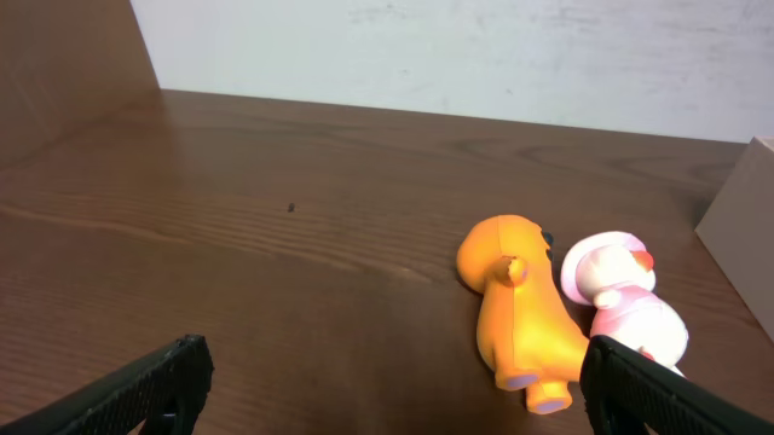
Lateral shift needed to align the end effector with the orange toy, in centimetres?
right 8 centimetres
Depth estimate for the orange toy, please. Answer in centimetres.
22 centimetres
